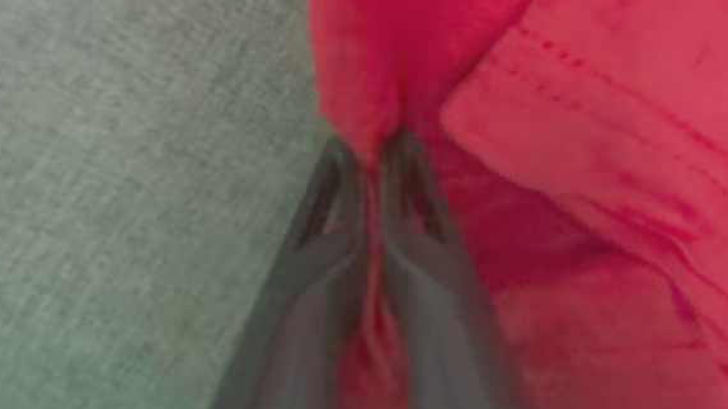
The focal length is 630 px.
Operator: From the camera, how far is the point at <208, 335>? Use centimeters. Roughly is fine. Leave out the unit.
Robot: 10
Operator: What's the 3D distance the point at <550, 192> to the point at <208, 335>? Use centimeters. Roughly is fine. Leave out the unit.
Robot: 5
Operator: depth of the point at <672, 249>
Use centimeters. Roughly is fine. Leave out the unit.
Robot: 10
